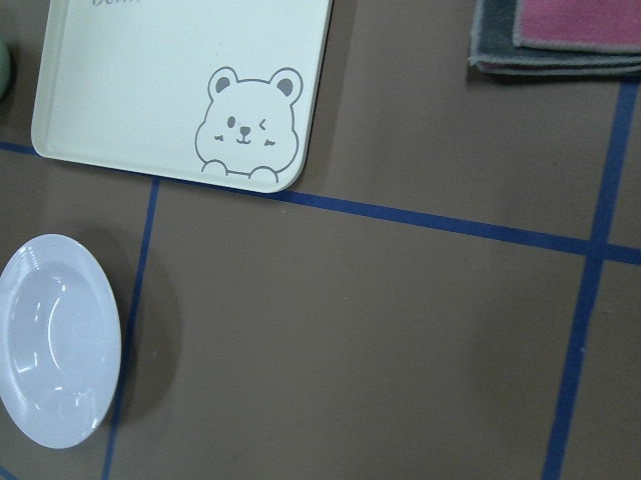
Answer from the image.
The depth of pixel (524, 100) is 315 mm.
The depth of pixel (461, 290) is 328 mm.
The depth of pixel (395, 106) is 358 mm.
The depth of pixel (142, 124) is 481 mm.
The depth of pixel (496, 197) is 320 mm.
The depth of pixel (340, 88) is 380 mm.
